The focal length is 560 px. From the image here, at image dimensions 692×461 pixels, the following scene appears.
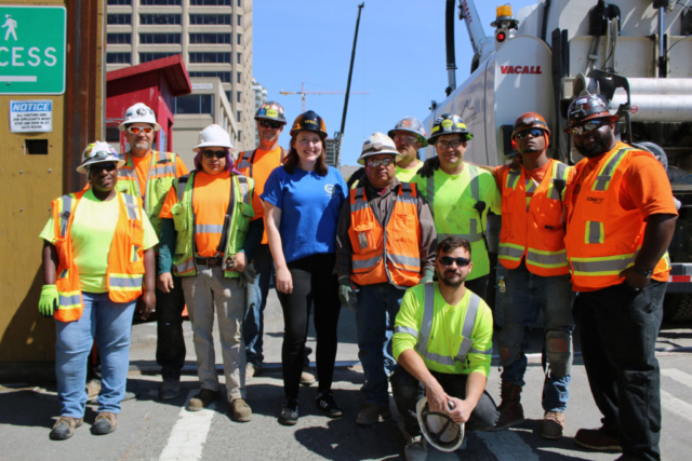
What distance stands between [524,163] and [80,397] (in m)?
3.26

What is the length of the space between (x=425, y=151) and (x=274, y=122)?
551 centimetres

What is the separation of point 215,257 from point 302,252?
2.10ft

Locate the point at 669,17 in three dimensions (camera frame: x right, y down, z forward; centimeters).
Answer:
(331, -217, 570)

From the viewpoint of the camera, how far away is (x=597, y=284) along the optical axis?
3072mm

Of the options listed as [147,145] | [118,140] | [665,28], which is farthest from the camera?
[118,140]

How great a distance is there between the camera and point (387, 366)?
3877mm

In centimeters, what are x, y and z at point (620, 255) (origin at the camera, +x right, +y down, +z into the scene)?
(148, 13, 301)

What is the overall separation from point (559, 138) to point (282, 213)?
318cm

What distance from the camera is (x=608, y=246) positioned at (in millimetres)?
3053

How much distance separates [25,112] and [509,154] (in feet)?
14.6

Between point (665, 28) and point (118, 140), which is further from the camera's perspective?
point (118, 140)

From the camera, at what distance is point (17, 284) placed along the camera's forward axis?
4332 millimetres

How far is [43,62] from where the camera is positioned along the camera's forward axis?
4.44 m

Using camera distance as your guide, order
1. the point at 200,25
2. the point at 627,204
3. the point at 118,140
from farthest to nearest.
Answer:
the point at 200,25 > the point at 118,140 > the point at 627,204

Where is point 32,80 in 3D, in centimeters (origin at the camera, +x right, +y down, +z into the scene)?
(-248, -119, 442)

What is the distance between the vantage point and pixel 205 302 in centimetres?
395

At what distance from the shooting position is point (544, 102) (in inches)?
224

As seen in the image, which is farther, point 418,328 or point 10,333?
point 10,333

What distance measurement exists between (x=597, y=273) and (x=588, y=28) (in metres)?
3.61

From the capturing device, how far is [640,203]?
2.91m

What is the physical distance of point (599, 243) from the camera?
10.1 ft

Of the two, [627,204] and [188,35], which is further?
[188,35]
